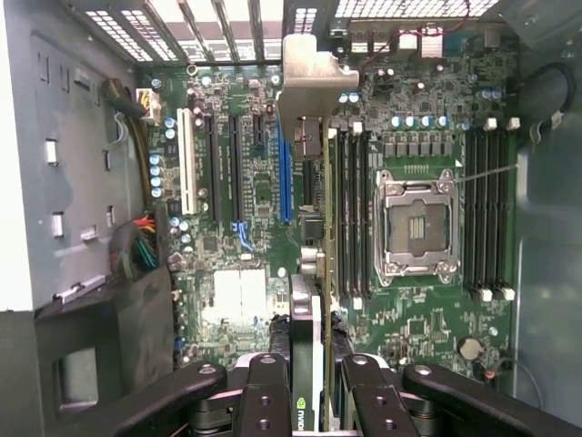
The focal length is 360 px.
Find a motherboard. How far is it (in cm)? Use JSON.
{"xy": [421, 138], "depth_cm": 31.0}
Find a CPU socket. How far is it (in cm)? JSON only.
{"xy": [415, 211], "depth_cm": 31.3}
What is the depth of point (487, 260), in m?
0.319
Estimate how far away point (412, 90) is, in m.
0.307
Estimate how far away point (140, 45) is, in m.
0.254
